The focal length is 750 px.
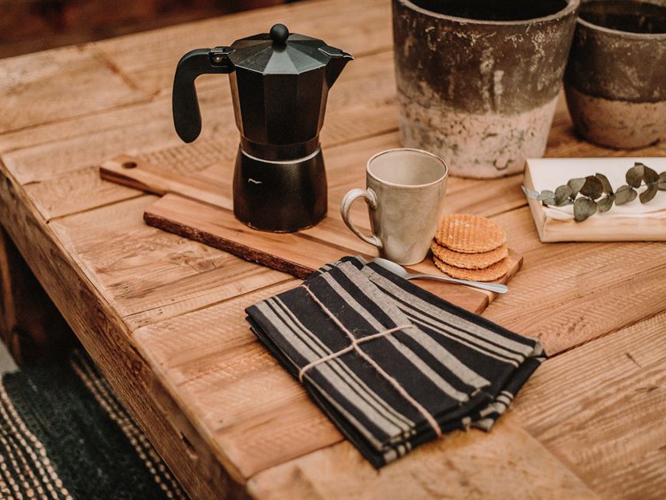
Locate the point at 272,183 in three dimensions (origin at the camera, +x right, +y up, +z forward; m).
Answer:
(-0.07, 0.08, 0.90)

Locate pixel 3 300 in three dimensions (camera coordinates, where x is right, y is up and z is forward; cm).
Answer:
(-62, -9, 142)

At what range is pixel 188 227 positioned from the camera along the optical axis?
3.08 feet

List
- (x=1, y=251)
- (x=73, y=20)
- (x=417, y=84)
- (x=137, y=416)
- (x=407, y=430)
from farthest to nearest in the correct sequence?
(x=73, y=20), (x=1, y=251), (x=417, y=84), (x=137, y=416), (x=407, y=430)

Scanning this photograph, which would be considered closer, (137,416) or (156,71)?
(137,416)

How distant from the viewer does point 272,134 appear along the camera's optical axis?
33.8 inches

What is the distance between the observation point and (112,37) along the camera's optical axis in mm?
2491

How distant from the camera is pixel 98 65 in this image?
4.57 feet

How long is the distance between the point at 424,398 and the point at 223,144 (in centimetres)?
62

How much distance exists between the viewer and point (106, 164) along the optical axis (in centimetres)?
107

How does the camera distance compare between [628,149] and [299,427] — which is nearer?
[299,427]

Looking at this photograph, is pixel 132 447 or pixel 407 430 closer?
pixel 407 430

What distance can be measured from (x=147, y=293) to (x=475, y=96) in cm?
50

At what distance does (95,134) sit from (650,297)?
83cm

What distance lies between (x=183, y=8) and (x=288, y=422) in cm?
225

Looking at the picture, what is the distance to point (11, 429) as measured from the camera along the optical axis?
1.33 metres

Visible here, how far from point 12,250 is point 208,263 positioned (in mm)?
586

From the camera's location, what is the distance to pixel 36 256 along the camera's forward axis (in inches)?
41.7

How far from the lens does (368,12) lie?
5.41 ft

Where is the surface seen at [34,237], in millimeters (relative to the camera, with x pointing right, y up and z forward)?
(-408, 18, 1028)

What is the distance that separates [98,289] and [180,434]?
0.70ft

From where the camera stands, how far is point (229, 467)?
643 mm

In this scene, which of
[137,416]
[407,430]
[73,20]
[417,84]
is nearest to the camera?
[407,430]
